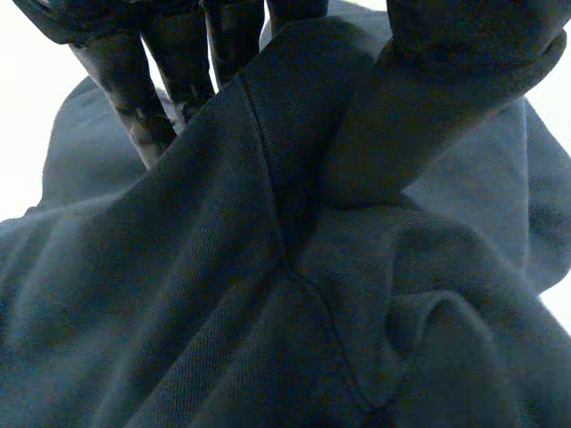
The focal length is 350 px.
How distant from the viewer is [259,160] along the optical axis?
0.316 feet
